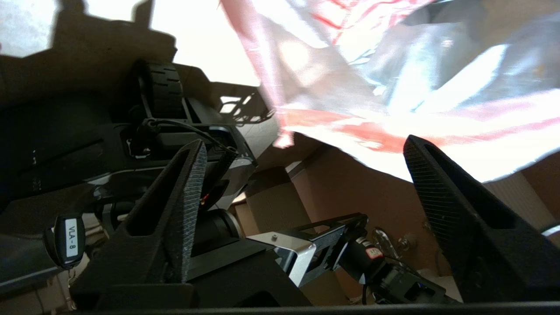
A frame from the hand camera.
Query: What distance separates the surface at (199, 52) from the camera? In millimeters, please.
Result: 606 mm
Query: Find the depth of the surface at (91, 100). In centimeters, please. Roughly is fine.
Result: 54 cm
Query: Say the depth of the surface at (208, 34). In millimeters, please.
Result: 574 mm
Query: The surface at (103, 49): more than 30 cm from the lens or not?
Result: Yep
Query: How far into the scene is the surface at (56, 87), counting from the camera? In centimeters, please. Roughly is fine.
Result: 53 cm
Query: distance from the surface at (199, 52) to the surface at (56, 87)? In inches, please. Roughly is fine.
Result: 11 in
